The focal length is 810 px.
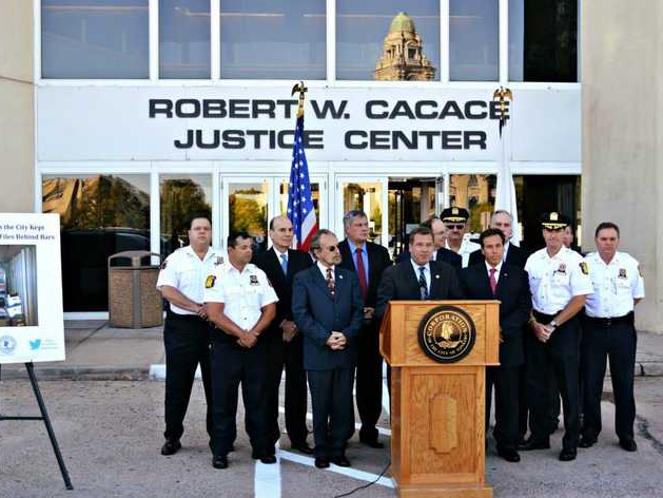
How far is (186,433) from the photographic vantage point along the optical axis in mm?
7040

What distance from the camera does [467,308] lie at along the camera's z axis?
17.9ft

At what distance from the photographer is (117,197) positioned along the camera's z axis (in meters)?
13.5

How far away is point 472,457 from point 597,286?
2.01m

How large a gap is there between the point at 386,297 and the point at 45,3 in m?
10.2

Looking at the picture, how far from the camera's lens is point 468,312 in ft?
17.9

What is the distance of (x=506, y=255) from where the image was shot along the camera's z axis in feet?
22.3

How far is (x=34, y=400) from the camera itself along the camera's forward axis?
27.0ft

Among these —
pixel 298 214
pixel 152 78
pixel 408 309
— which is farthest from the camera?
pixel 152 78

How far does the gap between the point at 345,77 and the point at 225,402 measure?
8.78 m

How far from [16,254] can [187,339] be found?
1483mm

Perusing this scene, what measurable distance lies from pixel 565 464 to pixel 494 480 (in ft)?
2.36

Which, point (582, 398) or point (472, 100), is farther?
point (472, 100)

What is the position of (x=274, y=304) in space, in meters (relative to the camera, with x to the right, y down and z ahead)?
(-0.44, 0.42, 6.16)

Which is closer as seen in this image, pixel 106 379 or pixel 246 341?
pixel 246 341

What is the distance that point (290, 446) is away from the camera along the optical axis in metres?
6.63

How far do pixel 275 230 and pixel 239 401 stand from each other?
2543mm

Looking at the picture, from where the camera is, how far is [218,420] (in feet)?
19.9

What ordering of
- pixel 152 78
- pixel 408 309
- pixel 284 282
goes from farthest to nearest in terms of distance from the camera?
pixel 152 78, pixel 284 282, pixel 408 309

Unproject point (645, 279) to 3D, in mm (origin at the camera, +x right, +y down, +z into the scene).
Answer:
(4845, 464, 12524)

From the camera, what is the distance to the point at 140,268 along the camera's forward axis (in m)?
12.7

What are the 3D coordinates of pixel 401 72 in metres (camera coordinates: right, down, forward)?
(1.19, -3.03, 13.84)

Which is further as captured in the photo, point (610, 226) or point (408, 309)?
point (610, 226)
